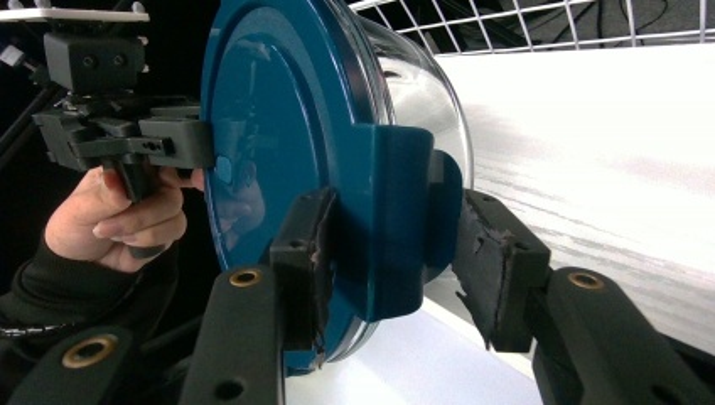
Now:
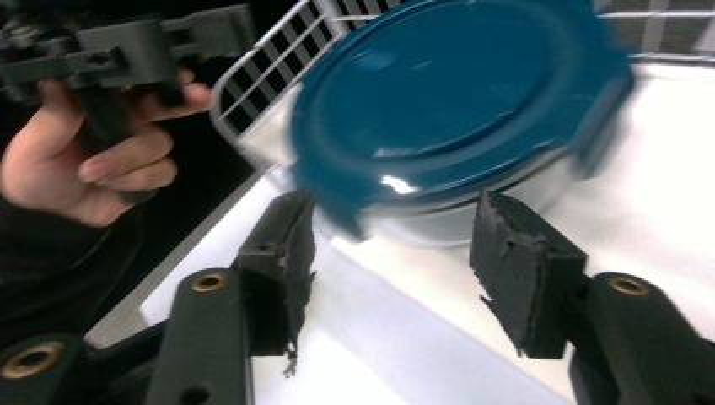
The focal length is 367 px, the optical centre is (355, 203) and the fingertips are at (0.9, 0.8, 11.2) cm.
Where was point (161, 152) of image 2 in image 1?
[166, 215]
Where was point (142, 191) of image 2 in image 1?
[148, 247]
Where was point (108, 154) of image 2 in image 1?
[123, 215]
